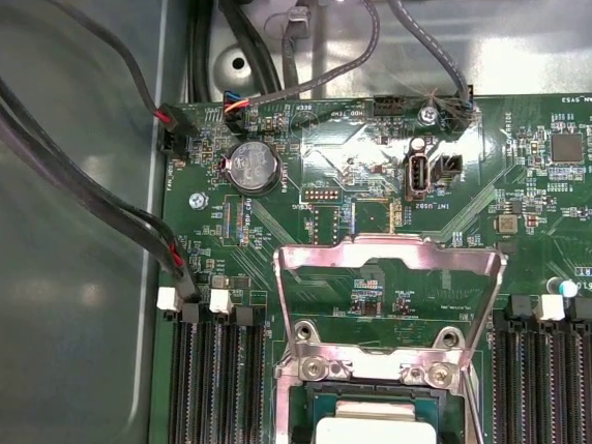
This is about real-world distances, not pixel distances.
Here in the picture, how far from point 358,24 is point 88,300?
0.16 meters

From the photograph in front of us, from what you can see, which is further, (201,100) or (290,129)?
(201,100)

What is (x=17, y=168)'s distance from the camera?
0.10m

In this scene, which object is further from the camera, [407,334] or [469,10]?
[469,10]

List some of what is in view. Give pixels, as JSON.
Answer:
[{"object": "cpu cover", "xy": [459, 261]}]

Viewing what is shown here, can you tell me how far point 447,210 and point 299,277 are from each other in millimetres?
64

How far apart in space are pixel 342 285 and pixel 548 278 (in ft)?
0.25

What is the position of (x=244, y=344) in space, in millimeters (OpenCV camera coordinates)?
(-20, 48, 161)

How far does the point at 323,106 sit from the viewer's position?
0.17m

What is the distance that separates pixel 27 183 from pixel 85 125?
0.03 meters

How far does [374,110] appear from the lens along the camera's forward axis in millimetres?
168

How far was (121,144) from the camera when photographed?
0.15 metres

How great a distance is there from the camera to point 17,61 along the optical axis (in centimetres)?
10.4

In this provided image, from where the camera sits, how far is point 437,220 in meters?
0.16

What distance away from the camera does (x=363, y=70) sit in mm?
184

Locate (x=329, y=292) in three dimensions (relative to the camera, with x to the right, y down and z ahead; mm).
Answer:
(13, 28, 162)

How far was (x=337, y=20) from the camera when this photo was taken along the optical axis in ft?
0.63
